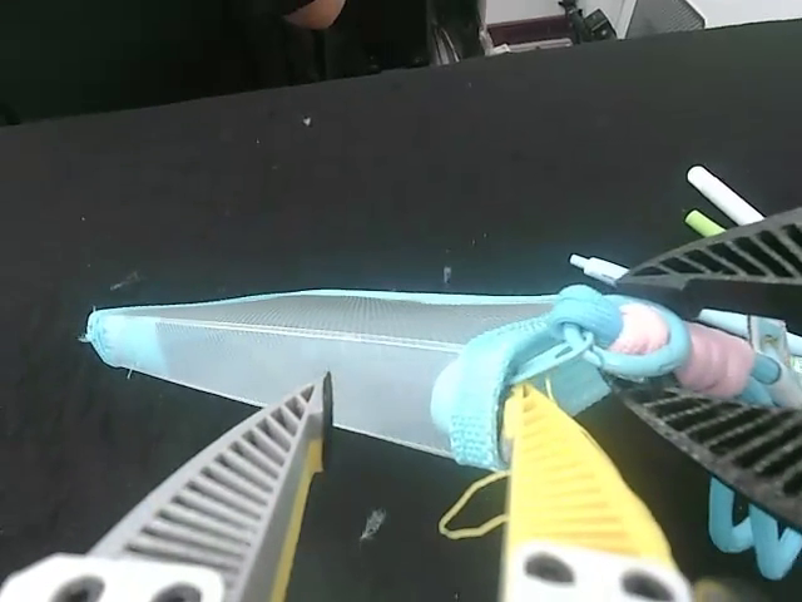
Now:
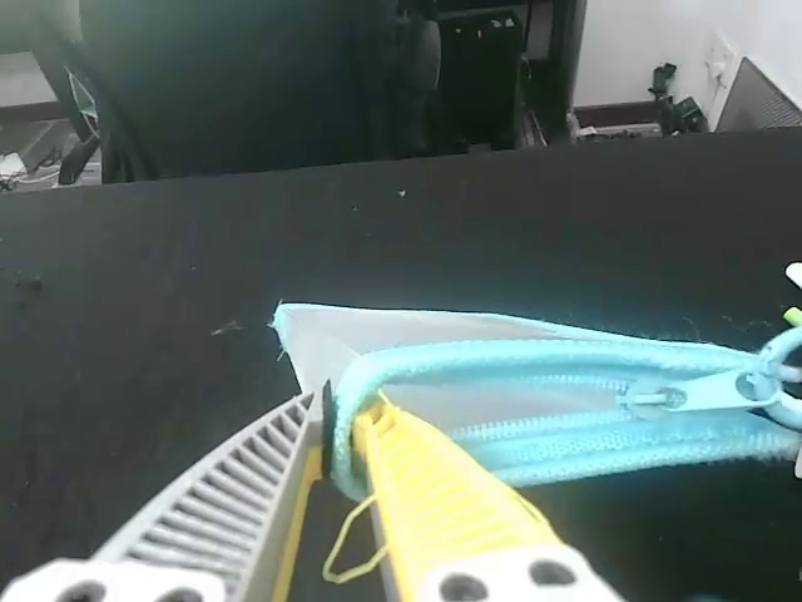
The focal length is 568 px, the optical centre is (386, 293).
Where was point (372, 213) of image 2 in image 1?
[279, 148]
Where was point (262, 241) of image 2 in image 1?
[160, 187]
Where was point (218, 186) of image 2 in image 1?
[105, 129]
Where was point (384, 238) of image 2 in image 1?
[293, 174]
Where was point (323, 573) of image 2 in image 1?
hidden
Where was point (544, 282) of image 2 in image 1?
[460, 207]
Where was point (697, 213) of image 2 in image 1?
[605, 125]
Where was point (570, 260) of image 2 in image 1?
[485, 182]
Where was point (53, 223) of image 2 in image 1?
out of view
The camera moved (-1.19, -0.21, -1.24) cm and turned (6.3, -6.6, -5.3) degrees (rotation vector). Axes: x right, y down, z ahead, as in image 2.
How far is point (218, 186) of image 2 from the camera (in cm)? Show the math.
Same point in image 1: (105, 129)
Lens distortion: small
Corrected for the turn = (105, 129) rotated by (-6.3, 6.6, 5.3) degrees = (201, 180)
Parallax in x = 201 - 218 = -17 px
Pixels from centre = 201 - 386 = -185 px
Depth = (focal length * move right - pixels from centre * move ahead) / parallax = (568 * (-1.19) - (-185) * (-1.24)) / (-17) = (-675.92 - 229.4) / (-17) = -905.32 / (-17) = 53.3 cm
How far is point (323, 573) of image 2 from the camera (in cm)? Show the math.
Same point in image 1: hidden, so can't triangulate
Depth ~ 27.9 cm
